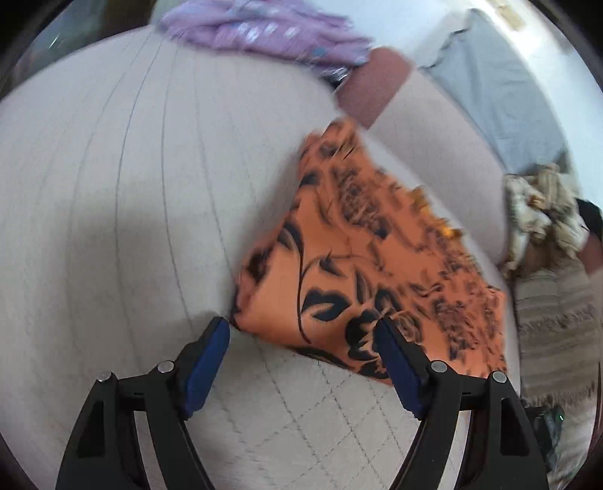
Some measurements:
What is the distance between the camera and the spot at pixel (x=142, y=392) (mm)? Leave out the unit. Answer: 54
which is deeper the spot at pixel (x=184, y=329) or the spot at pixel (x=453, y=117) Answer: spot at pixel (x=453, y=117)
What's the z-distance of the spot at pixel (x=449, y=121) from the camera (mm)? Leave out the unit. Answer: 376
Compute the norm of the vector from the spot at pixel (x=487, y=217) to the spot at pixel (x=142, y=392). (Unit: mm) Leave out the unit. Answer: 723
